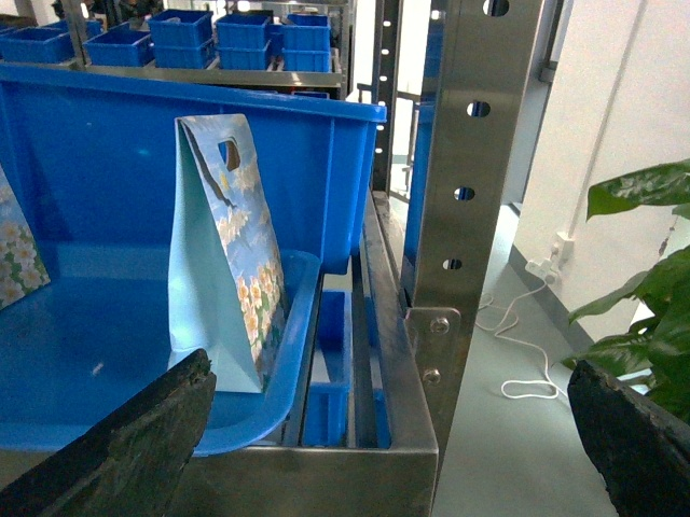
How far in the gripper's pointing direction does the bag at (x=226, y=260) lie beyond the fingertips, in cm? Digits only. 12.6
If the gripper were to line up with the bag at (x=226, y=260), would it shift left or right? left
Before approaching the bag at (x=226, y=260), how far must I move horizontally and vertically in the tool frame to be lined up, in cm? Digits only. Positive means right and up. (-7.8, -4.3)
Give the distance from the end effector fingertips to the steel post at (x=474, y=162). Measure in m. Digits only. 0.184
